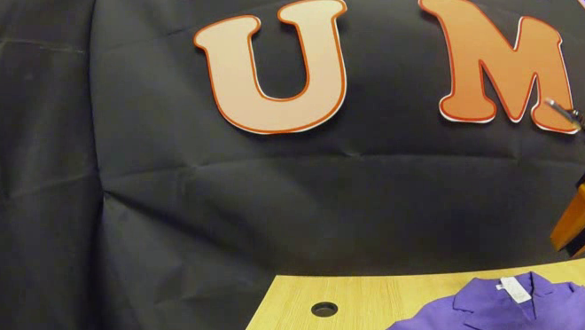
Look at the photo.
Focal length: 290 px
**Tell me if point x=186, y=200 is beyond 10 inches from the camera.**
yes

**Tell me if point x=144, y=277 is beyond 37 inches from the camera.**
no

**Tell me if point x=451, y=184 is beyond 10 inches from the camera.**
yes

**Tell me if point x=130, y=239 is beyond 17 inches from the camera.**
yes

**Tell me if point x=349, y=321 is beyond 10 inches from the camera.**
yes

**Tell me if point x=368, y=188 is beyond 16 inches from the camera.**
yes

